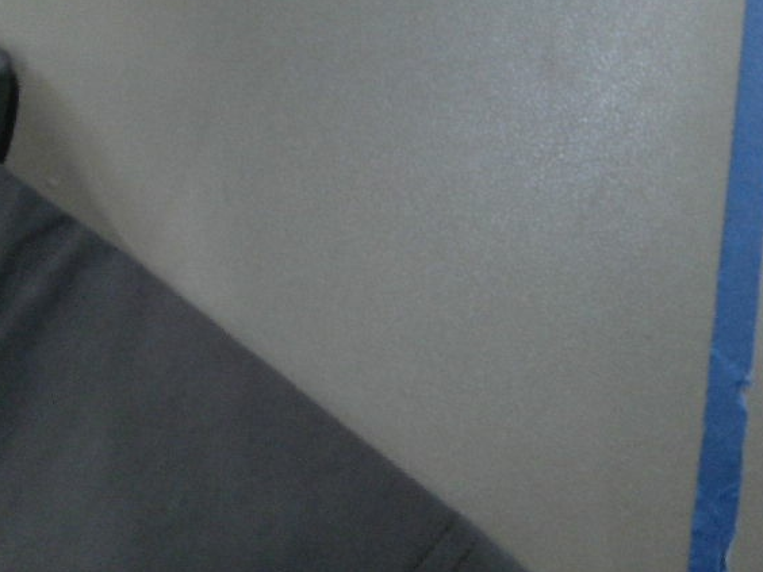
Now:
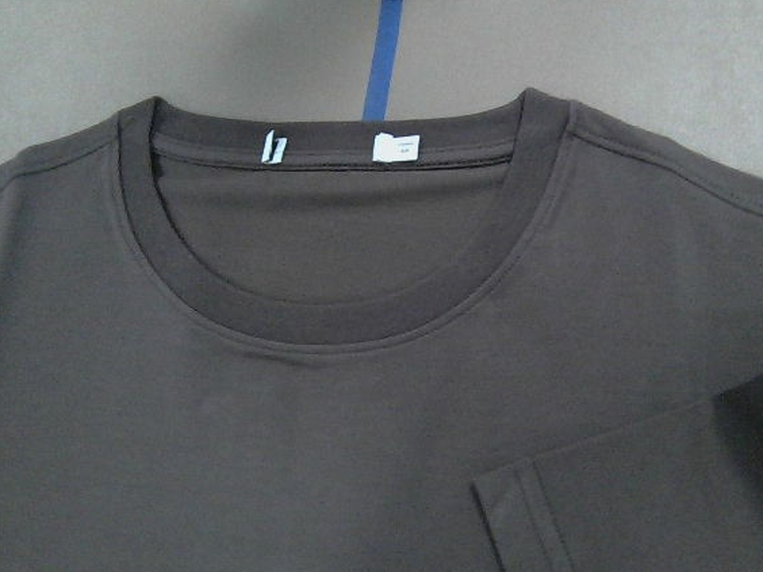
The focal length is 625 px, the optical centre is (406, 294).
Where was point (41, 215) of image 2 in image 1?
out of view
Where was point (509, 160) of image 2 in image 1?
out of view
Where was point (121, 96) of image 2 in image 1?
out of view
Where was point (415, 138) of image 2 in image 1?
out of view
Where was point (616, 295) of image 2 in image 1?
out of view
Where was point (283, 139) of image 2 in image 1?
out of view
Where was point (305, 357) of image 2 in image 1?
out of view
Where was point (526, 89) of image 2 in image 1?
out of view
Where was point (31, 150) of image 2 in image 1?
out of view
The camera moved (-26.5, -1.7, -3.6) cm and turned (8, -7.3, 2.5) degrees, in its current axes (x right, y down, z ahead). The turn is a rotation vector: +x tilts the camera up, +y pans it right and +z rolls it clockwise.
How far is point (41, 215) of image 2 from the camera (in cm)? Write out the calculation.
Same point in image 1: out of view, so can't triangulate
Depth ~ 28.9 cm
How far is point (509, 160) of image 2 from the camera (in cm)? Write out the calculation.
Same point in image 1: out of view, so can't triangulate
Depth ~ 25.8 cm
